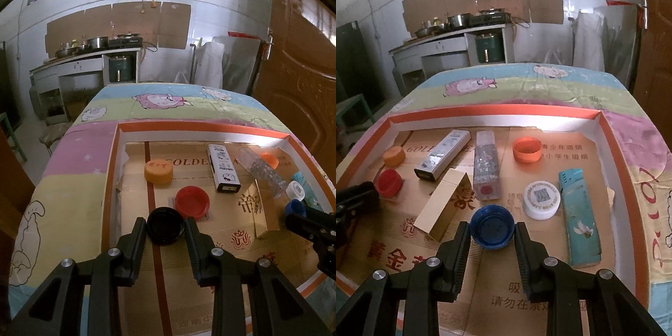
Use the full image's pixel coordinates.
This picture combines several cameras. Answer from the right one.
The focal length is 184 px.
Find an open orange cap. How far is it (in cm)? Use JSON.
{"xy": [527, 149], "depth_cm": 17.7}
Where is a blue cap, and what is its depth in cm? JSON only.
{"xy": [492, 227], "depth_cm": 12.1}
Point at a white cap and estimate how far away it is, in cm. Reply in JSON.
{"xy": [542, 199], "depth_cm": 13.3}
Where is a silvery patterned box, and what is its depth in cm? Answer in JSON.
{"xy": [443, 155], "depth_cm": 17.9}
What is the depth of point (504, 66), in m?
0.427
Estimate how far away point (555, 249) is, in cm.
12.2
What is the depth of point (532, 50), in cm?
149.6
